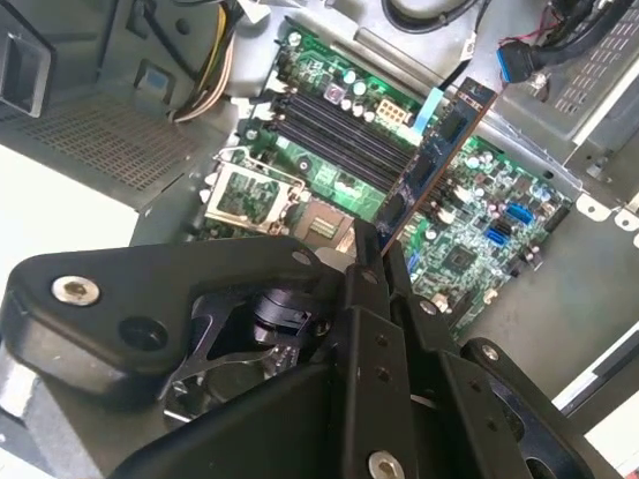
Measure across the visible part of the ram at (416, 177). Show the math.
Physical span ≈ 5.4 cm
Edges: (378, 230), (483, 85)
Span in the image = √((483 - 378)² + (230 - 85)²) = 179 px
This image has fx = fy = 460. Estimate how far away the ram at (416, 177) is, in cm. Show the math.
Depth = focal length · physical span / span in the image = 460 · 5.4 / 179 = 13.9 cm
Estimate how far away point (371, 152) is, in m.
0.33
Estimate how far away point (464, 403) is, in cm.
8.2
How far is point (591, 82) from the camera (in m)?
0.21
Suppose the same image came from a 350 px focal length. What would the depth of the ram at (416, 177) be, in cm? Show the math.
Depth = focal length · physical span / span in the image = 350 · 5.4 / 179 = 10.6 cm
